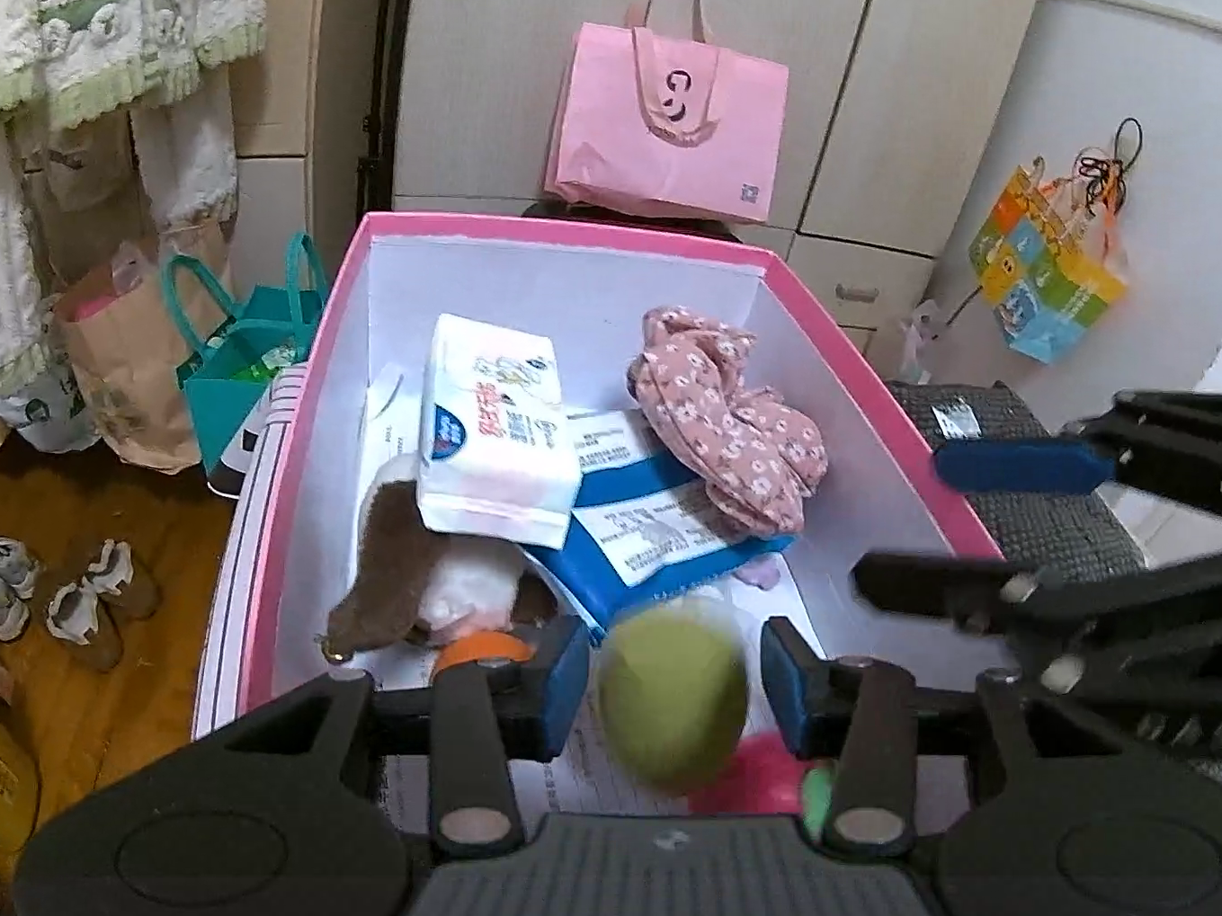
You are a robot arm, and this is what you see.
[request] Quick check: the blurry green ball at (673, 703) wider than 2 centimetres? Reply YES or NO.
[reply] YES
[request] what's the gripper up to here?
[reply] picking or placing a round yellow-green object
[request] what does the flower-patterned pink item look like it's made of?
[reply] It looks like soft fabric.
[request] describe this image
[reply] A gripper with dark fingers reaches into a pink-rimmed box holding a tissue pack, a floral fabric item, a blue packet, a plush toy and a round yellow-green object, in a room with cabinets, bags and shoes.
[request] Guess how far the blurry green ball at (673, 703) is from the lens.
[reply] 13.2 centimetres, roughly.
